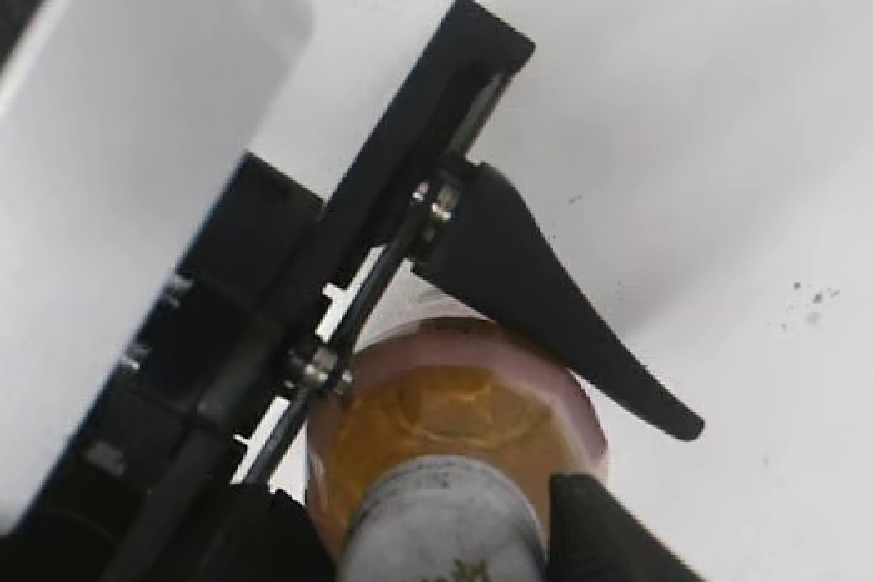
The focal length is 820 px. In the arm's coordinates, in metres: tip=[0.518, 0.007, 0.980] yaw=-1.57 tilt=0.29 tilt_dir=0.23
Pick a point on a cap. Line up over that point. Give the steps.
Cap: pixel (438, 576)
Where the gripper would land: (411, 540)
Error right in the image ~ 0.005 m
Error up in the image ~ 0.000 m
Image right, in the arm's axes = (cos(yaw), sin(yaw)) = (cos(-1.57), sin(-1.57)) = (0.001, -1.000)
Image up, in the arm's axes = (-sin(yaw), cos(yaw)) = (1.000, 0.001)
Move = error right * image right + error up * image up = 0.005 * (0.001, -1.000) + 0.000 * (1.000, 0.001) = (0.000, -0.005) m
Target = tip + move = (0.518, 0.007) + (0.000, -0.005) = (0.518, 0.002) m
Distance to move = sqrt(0.000**2 + (-0.005)**2) = 0.005 m
Already lined up (within 0.02 m)? 0.005 < 0.02, so yes
